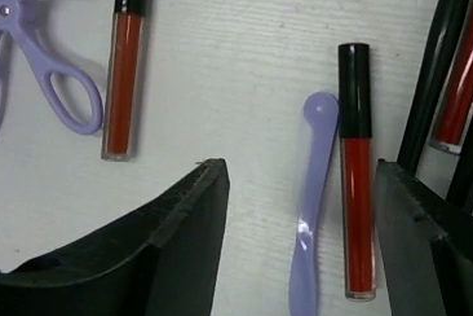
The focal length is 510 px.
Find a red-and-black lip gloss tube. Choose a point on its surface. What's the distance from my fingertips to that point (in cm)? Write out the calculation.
Where the fingertips would meet: at (299, 172), depth ≈ 14.9 cm
Red-and-black lip gloss tube: at (353, 56), depth ≈ 20.7 cm
Ahead = object depth − fingertip depth = 20.7 − 14.9 = 5.8 cm
Right of the fingertips ≈ 2.2 cm
Down from the fingertips ≈ -3.9 cm
Distance = √(ahead² + right² + down²) = √(5.8² + 2.2² + (-3.9)²) = 7.3 cm
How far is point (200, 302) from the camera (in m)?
0.11
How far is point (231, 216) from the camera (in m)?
0.22
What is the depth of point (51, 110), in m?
0.24
